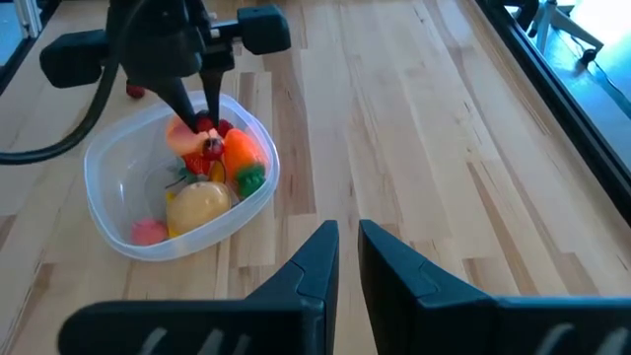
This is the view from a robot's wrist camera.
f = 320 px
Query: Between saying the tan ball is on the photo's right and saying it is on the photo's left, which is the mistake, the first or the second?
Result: the first
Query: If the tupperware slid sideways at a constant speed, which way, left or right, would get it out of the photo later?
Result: right
